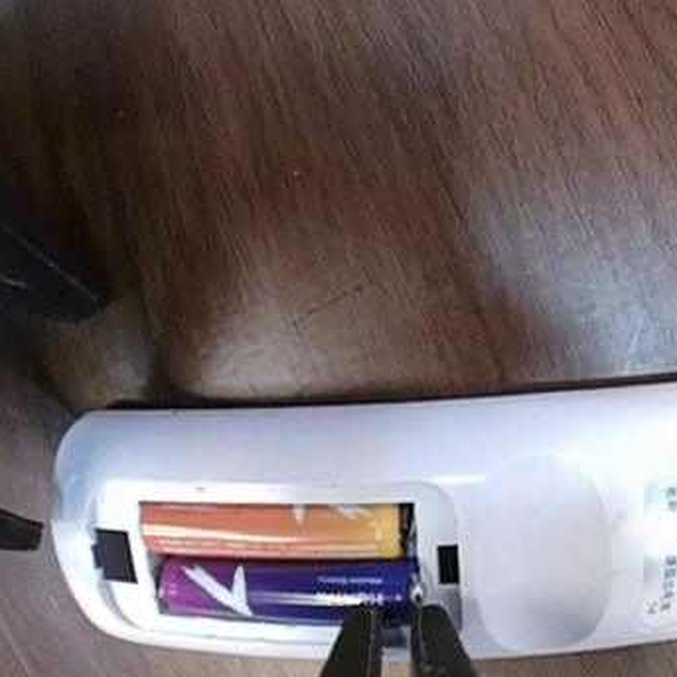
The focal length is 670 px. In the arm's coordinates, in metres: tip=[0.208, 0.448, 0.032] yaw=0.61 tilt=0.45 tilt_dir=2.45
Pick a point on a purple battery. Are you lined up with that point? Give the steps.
Purple battery: at (289, 593)
Spot straight below the gripper: (396, 634)
Error right in the image ≈ -0.017 m
Error up in the image ≈ 0.007 m
Image right, in the arm's axes = (cos(yaw), sin(yaw)) = (cos(0.61), sin(0.61)) = (0.820, 0.573)
Image up, in the arm's axes = (-sin(yaw), cos(yaw)) = (-0.573, 0.820)
Move = error right × image right + error up × image up = -0.017 × (0.820, 0.573) + 0.007 × (-0.573, 0.820) = (-0.018, -0.004) m
Goal = tip + move = (0.208, 0.448) + (-0.018, -0.004) = (0.190, 0.444) m
Length of the move = √((-0.018)² + (-0.004)²) = 0.018 m
Lined up (within 0.02 m)? 0.018 < 0.02, so yes
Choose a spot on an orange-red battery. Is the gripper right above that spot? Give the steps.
Orange-red battery: at (220, 529)
Spot straight below the gripper: (396, 634)
Error right in the image ≈ -0.027 m
Error up in the image ≈ 0.017 m
Image right, in the arm's axes = (cos(yaw), sin(yaw)) = (cos(0.61), sin(0.61)) = (0.820, 0.573)
Image up, in the arm's axes = (-sin(yaw), cos(yaw)) = (-0.573, 0.820)
Move = error right × image right + error up × image up = -0.027 × (0.820, 0.573) + 0.017 × (-0.573, 0.820) = (-0.032, -0.002) m
Goal = tip + move = (0.208, 0.448) + (-0.032, -0.002) = (0.176, 0.446) m
Length of the move = √((-0.032)² + (-0.002)²) = 0.032 m
Lined up (within 0.02 m)? 0.032 ≥ 0.02, so no
